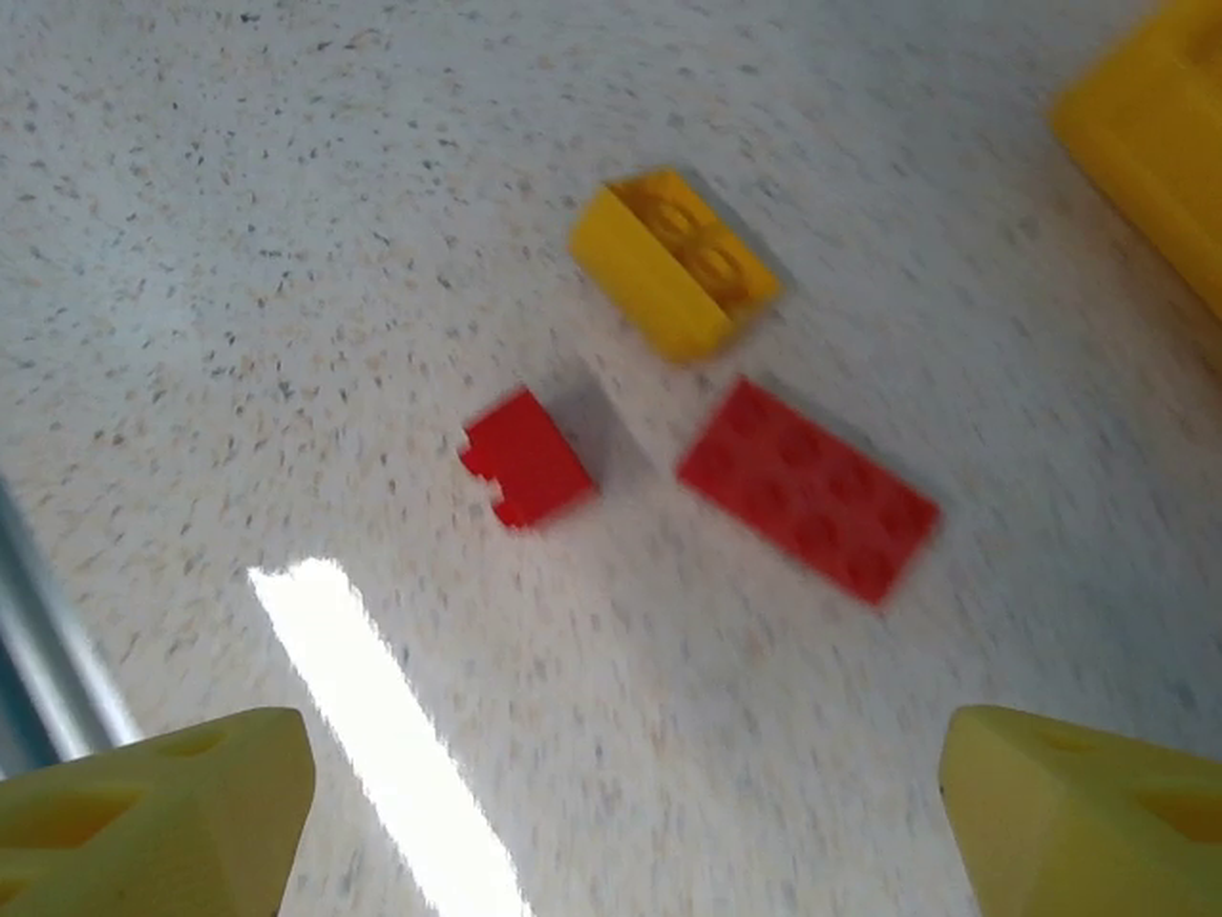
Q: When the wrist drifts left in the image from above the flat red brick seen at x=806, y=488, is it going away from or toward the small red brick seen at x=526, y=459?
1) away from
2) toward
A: 2
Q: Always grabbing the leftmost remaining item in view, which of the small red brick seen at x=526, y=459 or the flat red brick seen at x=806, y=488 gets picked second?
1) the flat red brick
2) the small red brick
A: 1
